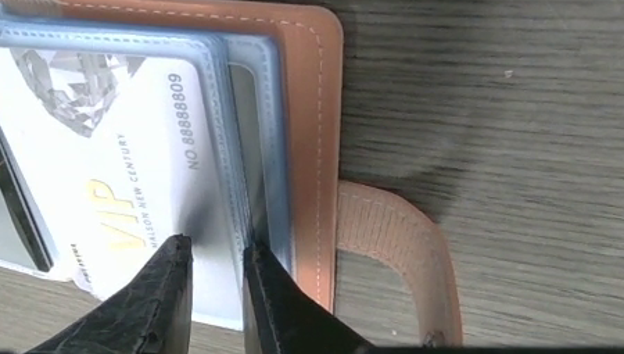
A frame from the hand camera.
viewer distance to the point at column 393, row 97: 12 cm
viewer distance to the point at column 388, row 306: 16 cm
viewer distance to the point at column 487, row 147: 12 cm
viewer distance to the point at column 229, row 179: 13 cm
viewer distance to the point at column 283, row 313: 10 cm
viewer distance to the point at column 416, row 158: 13 cm
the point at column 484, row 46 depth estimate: 11 cm
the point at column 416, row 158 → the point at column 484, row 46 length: 3 cm
